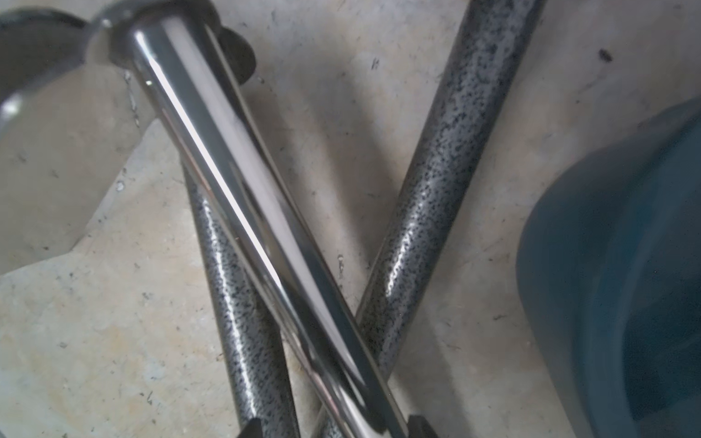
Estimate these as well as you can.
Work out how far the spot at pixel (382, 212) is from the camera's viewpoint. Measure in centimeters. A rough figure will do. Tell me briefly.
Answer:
That's 13 centimeters.
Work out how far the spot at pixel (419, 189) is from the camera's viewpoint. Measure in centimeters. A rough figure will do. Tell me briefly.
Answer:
That's 10 centimeters.
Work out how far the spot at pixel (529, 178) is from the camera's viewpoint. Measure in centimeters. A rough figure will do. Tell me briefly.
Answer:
That's 13 centimeters.
